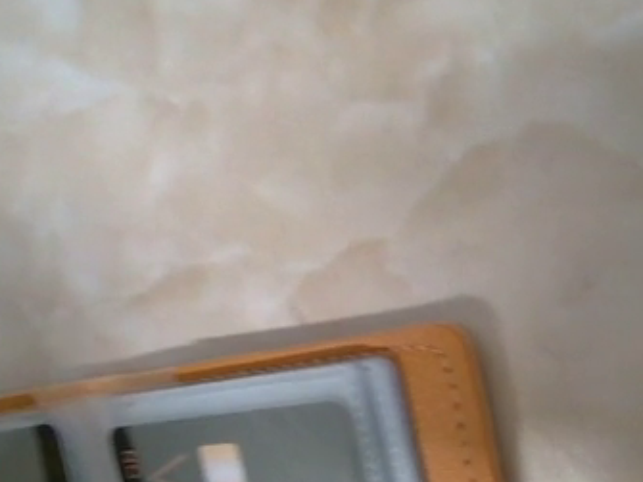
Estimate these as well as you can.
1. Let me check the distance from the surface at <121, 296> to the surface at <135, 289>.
0.4cm
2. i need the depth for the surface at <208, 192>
14.0cm
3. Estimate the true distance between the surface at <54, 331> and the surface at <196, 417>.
5.1cm
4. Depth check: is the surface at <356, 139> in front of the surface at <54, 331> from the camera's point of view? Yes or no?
Yes
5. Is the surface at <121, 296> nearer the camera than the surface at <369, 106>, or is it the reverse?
The surface at <369, 106>
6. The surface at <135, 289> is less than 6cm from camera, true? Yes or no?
No
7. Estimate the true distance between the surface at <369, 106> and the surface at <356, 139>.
0.6cm
